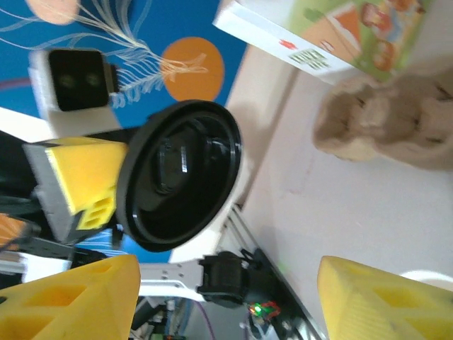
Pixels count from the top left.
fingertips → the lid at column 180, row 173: 89 mm
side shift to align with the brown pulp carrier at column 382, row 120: right 174 mm
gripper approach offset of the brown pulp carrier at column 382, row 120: 237 mm
